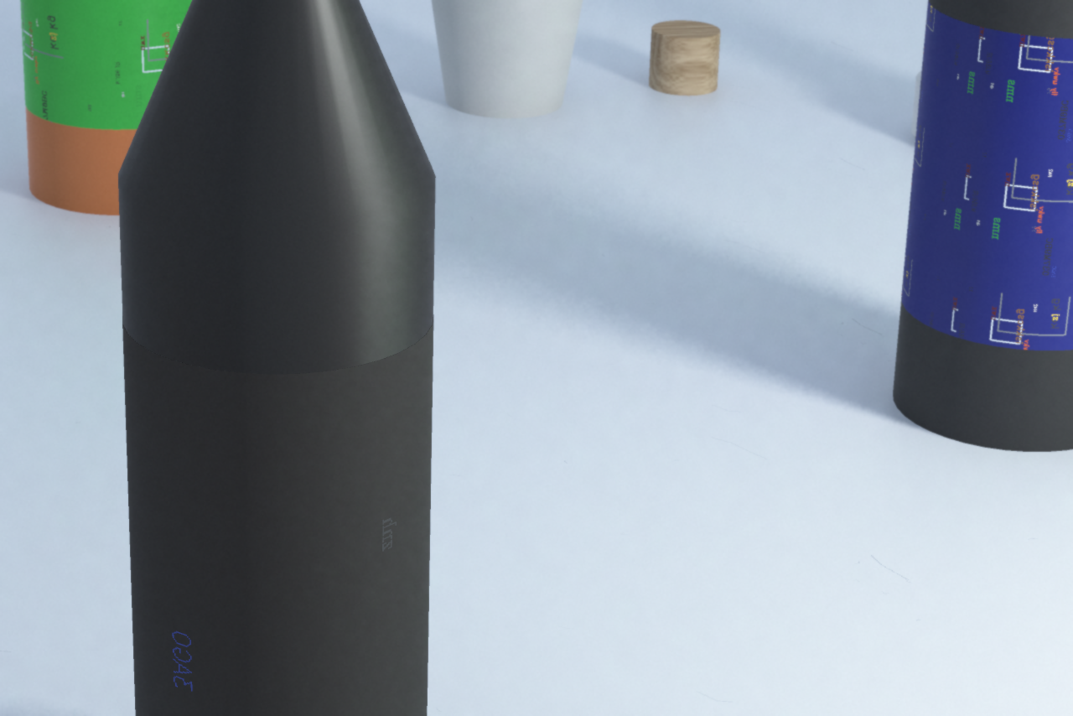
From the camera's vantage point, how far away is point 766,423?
953 mm

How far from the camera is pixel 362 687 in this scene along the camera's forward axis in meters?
0.64

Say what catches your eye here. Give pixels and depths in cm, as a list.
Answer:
- cylinder (684,58): 134.0 cm

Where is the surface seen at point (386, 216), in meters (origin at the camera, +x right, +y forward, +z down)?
(-0.035, 0.593, -0.033)

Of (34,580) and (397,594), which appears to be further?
(34,580)

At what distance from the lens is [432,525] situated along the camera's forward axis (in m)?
0.86

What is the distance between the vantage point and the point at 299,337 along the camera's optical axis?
0.59 meters

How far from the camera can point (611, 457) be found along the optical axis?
0.92m

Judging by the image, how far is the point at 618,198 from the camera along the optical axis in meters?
1.19

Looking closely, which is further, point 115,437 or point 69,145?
point 69,145

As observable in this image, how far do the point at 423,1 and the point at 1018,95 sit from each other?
678 millimetres

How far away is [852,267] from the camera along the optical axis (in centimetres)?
111.3

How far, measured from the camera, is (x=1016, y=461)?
928 mm

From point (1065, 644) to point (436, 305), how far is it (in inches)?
13.61

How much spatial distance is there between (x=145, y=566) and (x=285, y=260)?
9.6 cm

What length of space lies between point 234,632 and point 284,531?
3.1 cm

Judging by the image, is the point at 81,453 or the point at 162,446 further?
the point at 81,453

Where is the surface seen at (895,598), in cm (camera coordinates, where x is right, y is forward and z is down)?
(11.6, 82.6, 7.7)
